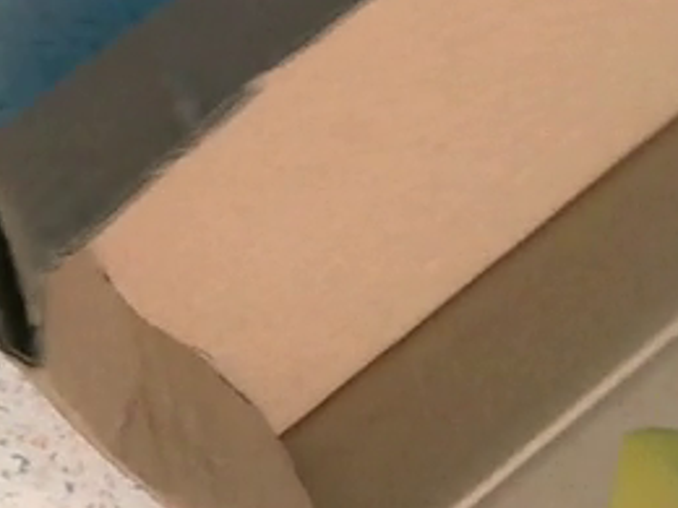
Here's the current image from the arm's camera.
What depth would a depth sensor at the camera report for the spot at pixel <207, 128>? Answer in centimetres. Roughly is fine. Number only. Answer: 17
how far away is the spot at pixel <204, 287> from the spot at pixel <275, 155>
Answer in centimetres. Roughly is fine. Number only. Answer: 4
Compute the depth of the spot at pixel <275, 155> in camera coordinates. Answer in centimetres. Roughly is fine. Number only. Answer: 24
Quick one: depth of the spot at pixel <32, 274>? Answer in centimetres. Roughly is fine. Number only. Answer: 16
Depth difference? the spot at pixel <590, 134> vs. the spot at pixel <204, 287>. Answer in centimetres. Roughly is fine. Number only. Answer: 5
Measure how far the spot at pixel <207, 128> and the spot at pixel <29, 462> are from each other. Answer in centimetres. Roughly is fine. Number only. Answer: 12
Is it more than 10cm from the camera to the spot at pixel <29, 462>? Write 1 for yes and 0 for no. Answer: 1
Tell me how far into the scene the spot at pixel <496, 16> sits, measured from the camera. Answer in centimetres. Roughly is fine. Number only. Answer: 25
